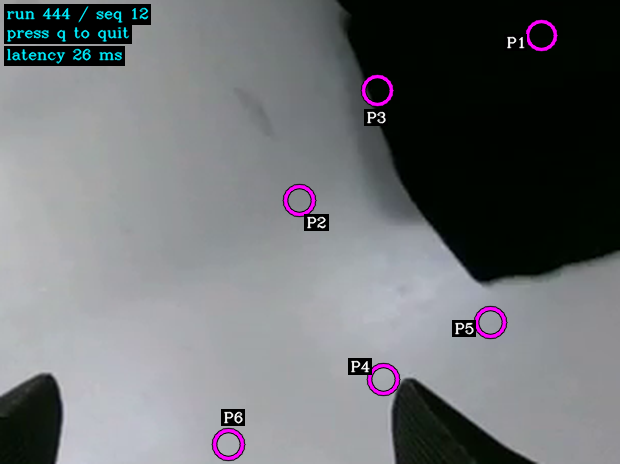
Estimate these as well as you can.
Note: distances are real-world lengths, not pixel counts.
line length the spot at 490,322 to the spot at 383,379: 48 mm
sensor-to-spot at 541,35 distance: 291 mm
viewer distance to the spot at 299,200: 282 mm
